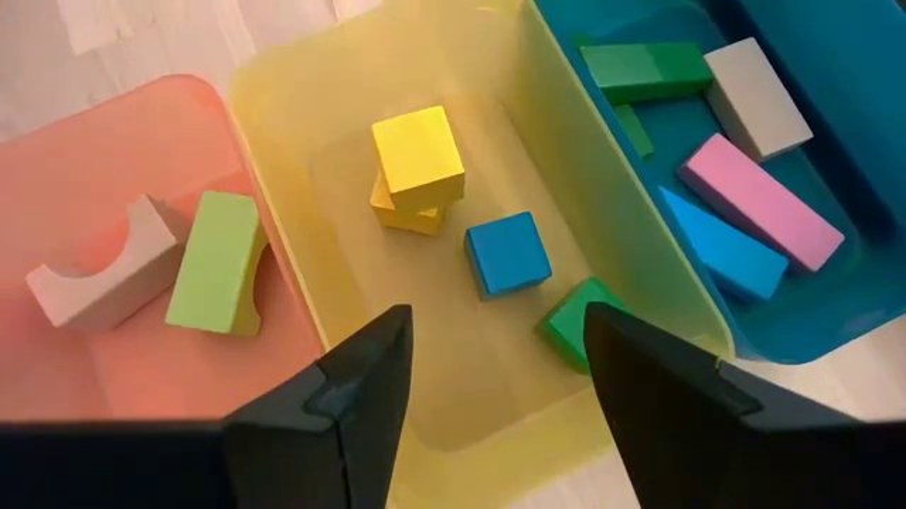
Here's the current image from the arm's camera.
How much should the claw move across and up or down to aim at the yellow bin at (425,368)? In centimetres, please.

2.3 to the left, 7.0 down

For the blue cube at (506,255), what's the left/right correction for the gripper? In centimetres, please.

1.2 to the right

How far does the hand need to go straight ahead to be even with the yellow bin at (425,368)? In centimetres, please. Digits only.

8.7

